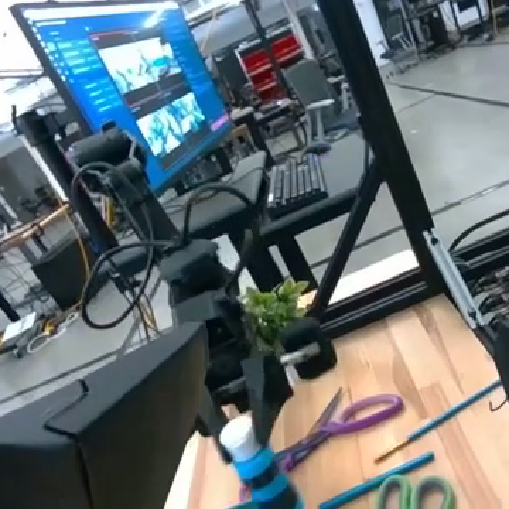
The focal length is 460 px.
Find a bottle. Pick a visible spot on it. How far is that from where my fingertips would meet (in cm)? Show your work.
Where the fingertips would meet: at (354, 338), depth ≈ 11.0 cm
Bottle: at (266, 471), depth ≈ 36.3 cm
Forward = object depth - fingertip depth = 36.3 - 11.0 = 25.3 cm
Right of the fingertips ≈ -4.6 cm
Down from the fingertips ≈ 15.0 cm
Total distance = √(forward² + right² + down²) = √(25.3² + (-4.6)² + 15.0²) = 29.8 cm
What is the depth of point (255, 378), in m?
0.395
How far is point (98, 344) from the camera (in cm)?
357.8
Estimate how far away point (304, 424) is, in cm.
58.2
